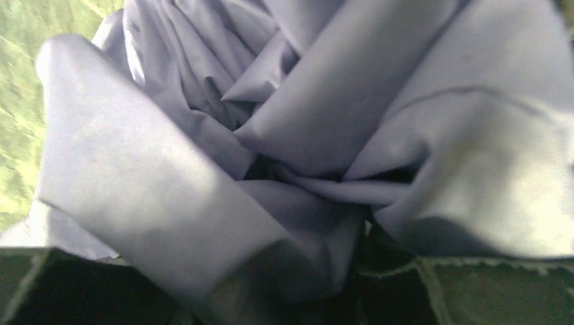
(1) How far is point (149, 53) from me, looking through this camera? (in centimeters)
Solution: The depth is 9cm.
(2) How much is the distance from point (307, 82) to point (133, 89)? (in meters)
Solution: Roughly 0.04m.
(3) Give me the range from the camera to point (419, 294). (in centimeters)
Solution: About 3cm from the camera.
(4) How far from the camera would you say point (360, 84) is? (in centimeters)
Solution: Around 6cm.
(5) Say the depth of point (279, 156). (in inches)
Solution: 3in from the camera.
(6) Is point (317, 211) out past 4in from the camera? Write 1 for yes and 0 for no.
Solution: 0
